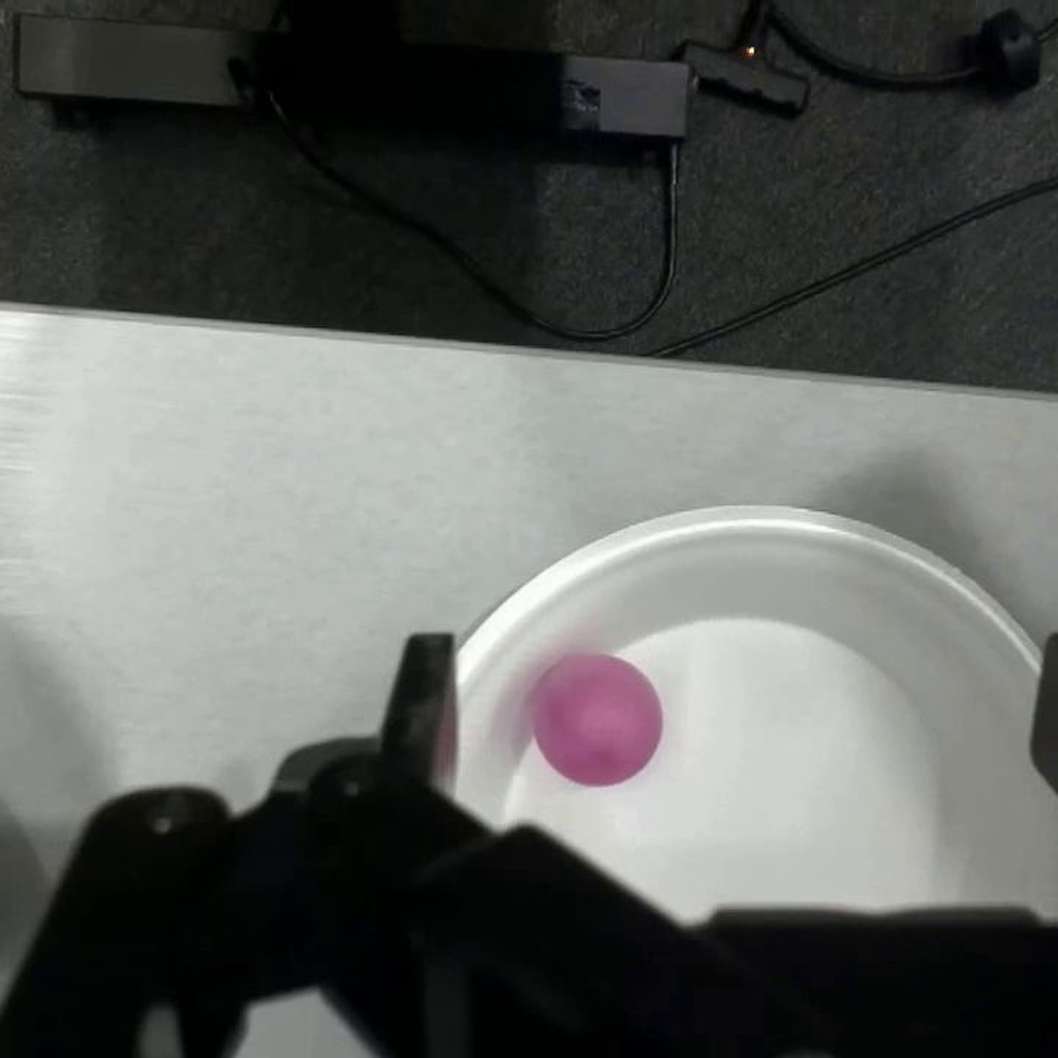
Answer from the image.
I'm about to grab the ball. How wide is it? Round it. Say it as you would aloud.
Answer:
four centimetres
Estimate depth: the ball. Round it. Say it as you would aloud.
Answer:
thirty-two centimetres
